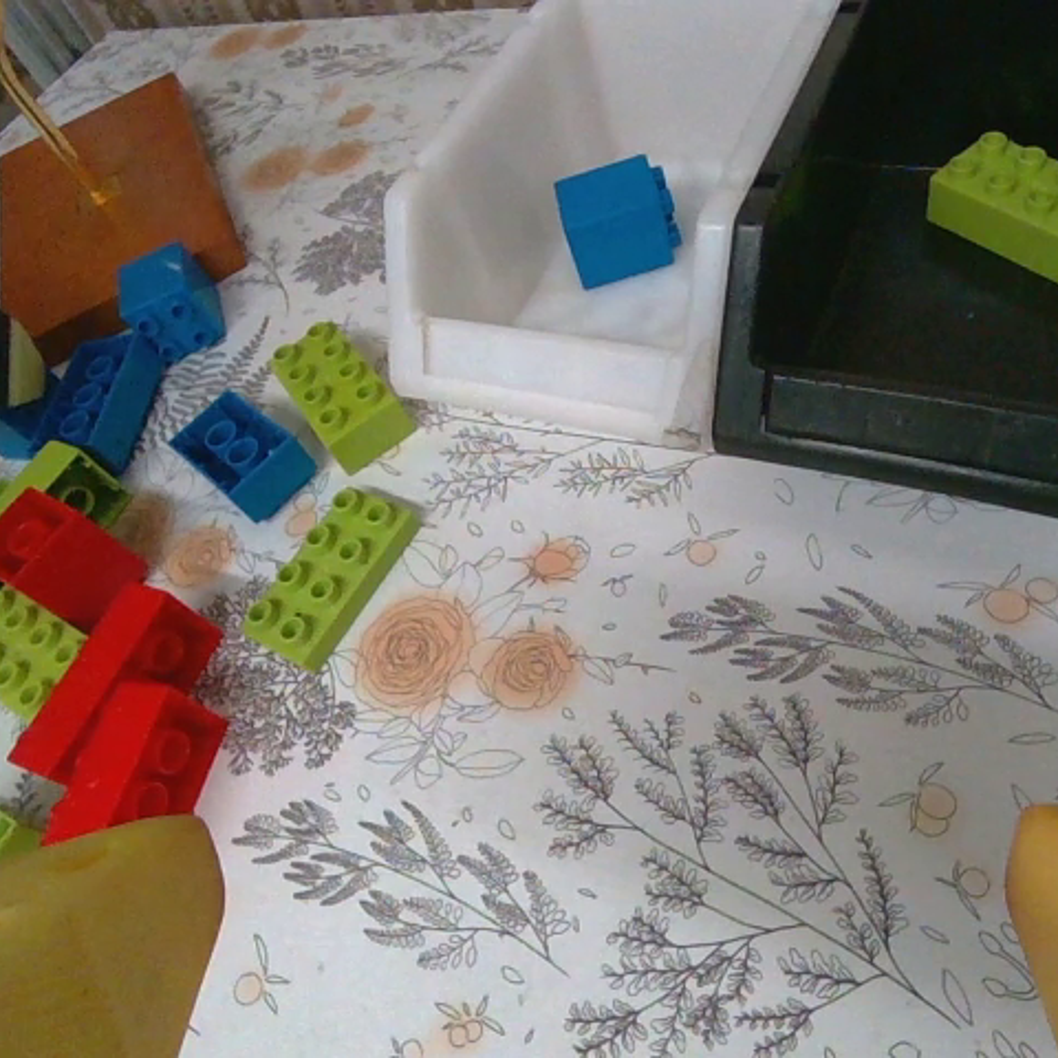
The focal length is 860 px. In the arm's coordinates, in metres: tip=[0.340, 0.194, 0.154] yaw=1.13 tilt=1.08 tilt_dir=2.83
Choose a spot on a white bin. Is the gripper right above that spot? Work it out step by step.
White bin: pixel (554, 353)
Going straight down, the gripper lands at: (752, 1013)
Gap right in the picture ~ -0.037 m
Gap up in the picture ~ 0.183 m
Picture right, in the arm's axes = (cos(yaw), sin(yaw)) = (cos(1.13), sin(1.13)) = (0.427, 0.904)
Picture up, in the arm's axes = (-sin(yaw), cos(yaw)) = (-0.904, 0.427)
Move = gap right * picture right + gap up * picture up = -0.037 * (0.427, 0.904) + 0.183 * (-0.904, 0.427) = (-0.181, 0.045) m
Goal = tip + move = (0.340, 0.194) + (-0.181, 0.045) = (0.159, 0.239) m
Length of the move = sqrt((-0.181)**2 + 0.045**2) = 0.187 m
Lined up (within 0.02 m)? 0.187 >= 0.02, so no
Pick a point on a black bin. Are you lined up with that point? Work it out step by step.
Black bin: pixel (951, 419)
Going straight down, the gripper lands at: (752, 1013)
Gap right in the picture ~ 0.074 m
Gap up in the picture ~ 0.131 m
Picture right, in the arm's axes = (cos(yaw), sin(yaw)) = (cos(1.13), sin(1.13)) = (0.427, 0.904)
Picture up, in the arm's axes = (-sin(yaw), cos(yaw)) = (-0.904, 0.427)
Move = gap right * picture right + gap up * picture up = 0.074 * (0.427, 0.904) + 0.131 * (-0.904, 0.427) = (-0.087, 0.123) m
Goal = tip + move = (0.340, 0.194) + (-0.087, 0.123) = (0.253, 0.317) m
Length of the move = sqrt((-0.087)**2 + 0.123**2) = 0.151 m
Lined up (within 0.02 m)? 0.151 >= 0.02, so no
